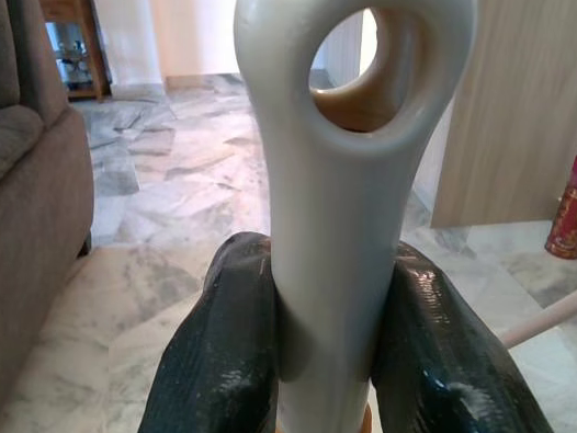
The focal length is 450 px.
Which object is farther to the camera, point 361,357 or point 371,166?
point 361,357

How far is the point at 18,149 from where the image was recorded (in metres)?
0.895

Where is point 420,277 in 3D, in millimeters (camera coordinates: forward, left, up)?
(84, -25, -12)

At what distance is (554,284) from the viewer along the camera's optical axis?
1.224 metres

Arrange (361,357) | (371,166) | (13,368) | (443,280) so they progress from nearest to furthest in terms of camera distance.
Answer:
(371,166), (361,357), (443,280), (13,368)

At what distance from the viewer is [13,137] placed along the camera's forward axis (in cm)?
89.1

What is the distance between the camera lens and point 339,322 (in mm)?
73

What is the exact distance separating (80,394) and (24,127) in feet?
1.899

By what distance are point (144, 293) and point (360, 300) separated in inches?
48.82

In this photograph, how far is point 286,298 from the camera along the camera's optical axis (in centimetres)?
7.2

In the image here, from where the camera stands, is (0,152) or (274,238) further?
(0,152)

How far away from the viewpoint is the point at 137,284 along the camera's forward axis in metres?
1.257

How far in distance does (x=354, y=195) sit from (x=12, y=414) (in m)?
1.111

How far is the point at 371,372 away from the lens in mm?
87

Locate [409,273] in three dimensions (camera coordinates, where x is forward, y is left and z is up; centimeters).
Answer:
(8.2, -2.3, -1.1)

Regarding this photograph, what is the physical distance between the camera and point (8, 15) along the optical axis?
3.120ft

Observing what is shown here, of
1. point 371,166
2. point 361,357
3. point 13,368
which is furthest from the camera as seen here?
point 13,368

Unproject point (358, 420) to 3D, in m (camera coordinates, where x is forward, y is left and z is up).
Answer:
(0.096, -0.015, -0.044)

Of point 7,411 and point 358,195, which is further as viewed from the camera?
point 7,411

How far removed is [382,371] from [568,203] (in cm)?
142.2

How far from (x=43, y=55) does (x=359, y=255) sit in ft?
3.979

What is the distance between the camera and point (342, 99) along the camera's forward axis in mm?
65

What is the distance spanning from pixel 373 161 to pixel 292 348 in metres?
0.037
